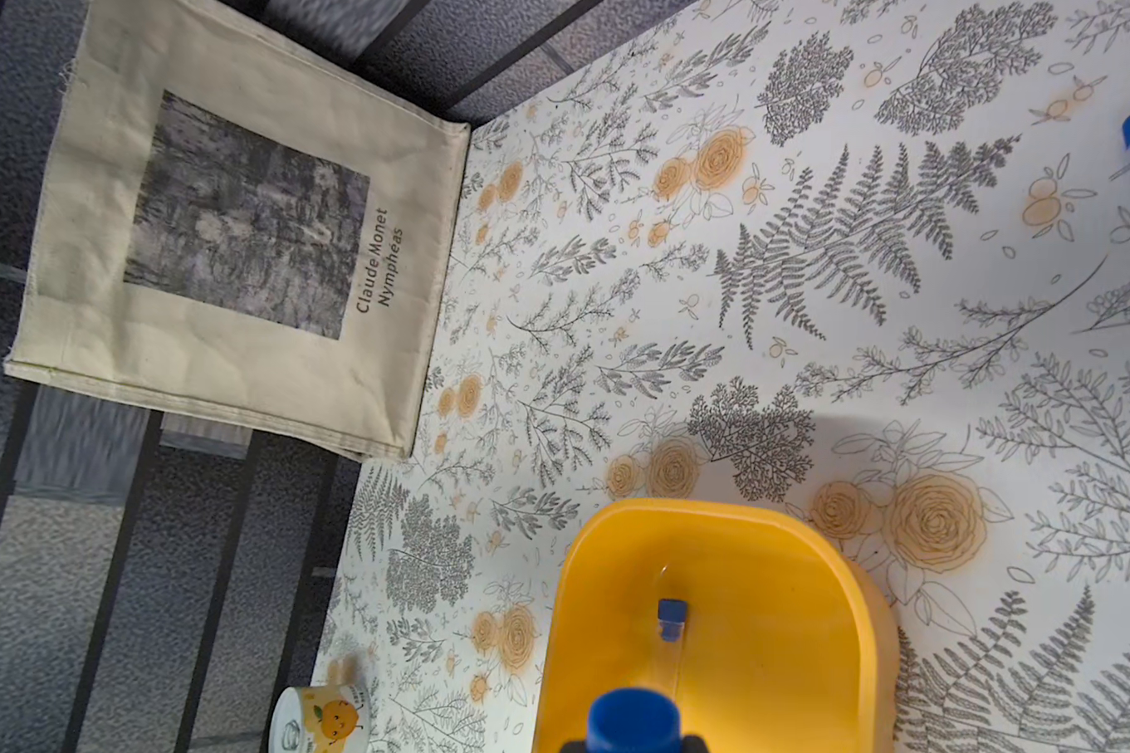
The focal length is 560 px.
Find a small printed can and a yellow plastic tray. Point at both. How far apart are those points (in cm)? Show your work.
Small printed can: pixel (320, 723), depth ≈ 49.8 cm
Yellow plastic tray: pixel (791, 643), depth ≈ 26.8 cm
Difference in the image plane ≈ 37.9 cm
Depth difference = 49.8 - 26.8 = 23.0 cm
Straight-line distance = √(difference in the image plane² + depth difference²) = √(37.9² + 23.0²) = 44.3 cm
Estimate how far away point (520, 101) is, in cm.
60.0
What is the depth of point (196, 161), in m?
0.49
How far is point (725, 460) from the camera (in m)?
0.32
